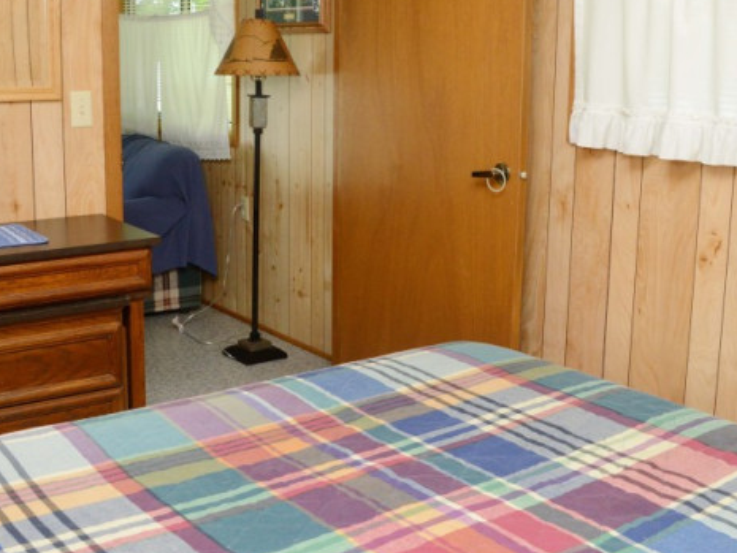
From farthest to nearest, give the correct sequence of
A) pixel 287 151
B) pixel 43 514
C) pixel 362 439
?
1. pixel 287 151
2. pixel 362 439
3. pixel 43 514

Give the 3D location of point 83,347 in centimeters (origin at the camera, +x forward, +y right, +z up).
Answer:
(279, -79, -20)

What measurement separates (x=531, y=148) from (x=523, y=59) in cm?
37

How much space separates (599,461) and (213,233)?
3549 mm

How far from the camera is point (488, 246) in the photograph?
132 inches

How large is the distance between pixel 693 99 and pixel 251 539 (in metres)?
2.07

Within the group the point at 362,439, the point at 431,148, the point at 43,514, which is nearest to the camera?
the point at 43,514

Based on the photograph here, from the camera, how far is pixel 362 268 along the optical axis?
3.93 metres

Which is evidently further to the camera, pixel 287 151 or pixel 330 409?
pixel 287 151

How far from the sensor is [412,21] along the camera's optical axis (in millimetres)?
3519

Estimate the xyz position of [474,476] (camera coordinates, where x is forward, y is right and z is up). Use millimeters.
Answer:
(1593, 167, -313)

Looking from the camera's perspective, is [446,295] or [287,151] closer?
[446,295]

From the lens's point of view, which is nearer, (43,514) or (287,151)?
(43,514)

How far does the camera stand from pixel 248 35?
13.3 ft

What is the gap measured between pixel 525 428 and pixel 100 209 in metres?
1.94

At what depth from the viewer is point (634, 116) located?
3.05 meters

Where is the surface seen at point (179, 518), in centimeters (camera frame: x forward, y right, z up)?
(144, -27, -34)

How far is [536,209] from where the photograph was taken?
346 cm

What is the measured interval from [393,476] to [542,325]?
2.01 metres

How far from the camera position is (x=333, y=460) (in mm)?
1645

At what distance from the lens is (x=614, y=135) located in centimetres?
312

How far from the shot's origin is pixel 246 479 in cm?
157

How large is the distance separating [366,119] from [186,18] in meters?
1.80
